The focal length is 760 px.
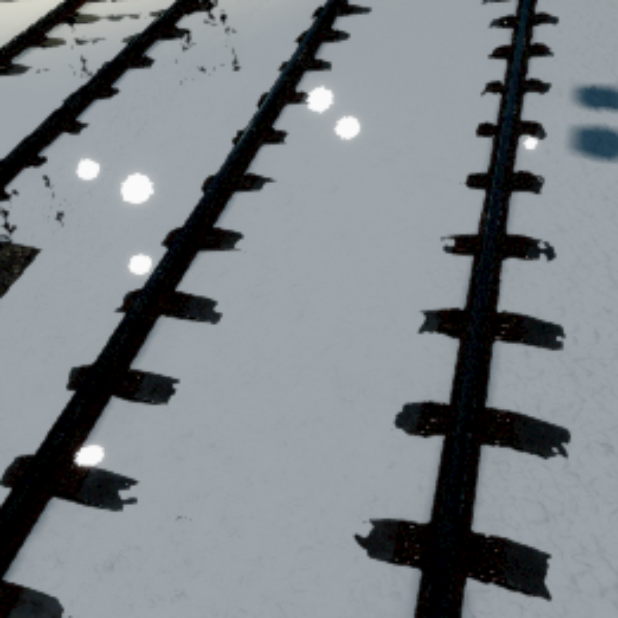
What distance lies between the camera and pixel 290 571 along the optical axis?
3.48 meters

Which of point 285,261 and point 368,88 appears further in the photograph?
point 368,88

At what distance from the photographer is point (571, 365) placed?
451 cm

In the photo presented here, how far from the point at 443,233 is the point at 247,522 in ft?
8.90

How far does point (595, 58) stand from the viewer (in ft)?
25.5

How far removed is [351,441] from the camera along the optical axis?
13.5 ft

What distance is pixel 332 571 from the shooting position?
345 cm

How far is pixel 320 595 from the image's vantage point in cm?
337

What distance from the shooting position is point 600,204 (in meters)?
5.83

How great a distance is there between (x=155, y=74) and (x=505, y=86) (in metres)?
3.99

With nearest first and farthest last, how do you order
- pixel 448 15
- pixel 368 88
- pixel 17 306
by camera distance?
pixel 17 306 < pixel 368 88 < pixel 448 15

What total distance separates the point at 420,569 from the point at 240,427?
50.1 inches

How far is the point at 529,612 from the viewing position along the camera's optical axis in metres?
3.31

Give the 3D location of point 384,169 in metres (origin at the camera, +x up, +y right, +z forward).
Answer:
(1.09, 0.54, 6.44)

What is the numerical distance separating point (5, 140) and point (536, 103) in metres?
5.29

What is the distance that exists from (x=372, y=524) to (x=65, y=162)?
17.4ft

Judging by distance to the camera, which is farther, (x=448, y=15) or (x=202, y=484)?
(x=448, y=15)

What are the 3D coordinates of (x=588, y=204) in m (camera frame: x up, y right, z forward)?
(0.69, 1.85, 5.84)

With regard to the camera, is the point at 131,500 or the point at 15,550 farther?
the point at 131,500

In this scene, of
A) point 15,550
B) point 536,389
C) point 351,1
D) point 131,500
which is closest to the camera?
point 15,550

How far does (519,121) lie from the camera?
22.1 feet

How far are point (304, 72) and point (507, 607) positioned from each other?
6.17m

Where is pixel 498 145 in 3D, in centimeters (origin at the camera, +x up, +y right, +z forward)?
(118, 131, 611)
